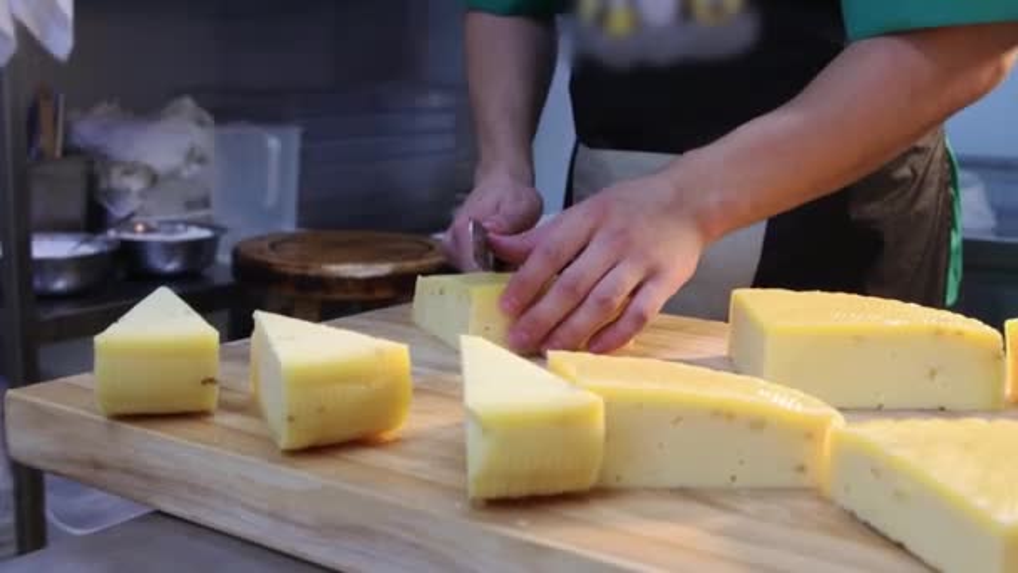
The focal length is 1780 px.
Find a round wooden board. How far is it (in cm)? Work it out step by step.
Pixel: (337, 263)
Endpoints: (233, 263), (446, 263)
Size in pixels = 446 - 233 = 213 px
True size ≈ 33.9 cm
Distance = focal length × true size / size in pixels = 1780 × 33.9 / 213 = 283.3 cm
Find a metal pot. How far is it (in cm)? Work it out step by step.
Pixel: (168, 247)
Endpoints: (121, 247), (216, 247)
Size in pixels = 216 - 121 = 95 px
True size ≈ 16.0 cm
Distance = focal length × true size / size in pixels = 1780 × 16.0 / 95 = 299.8 cm
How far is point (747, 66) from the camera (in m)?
2.333
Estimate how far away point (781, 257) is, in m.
2.340
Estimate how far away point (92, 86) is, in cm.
337.6
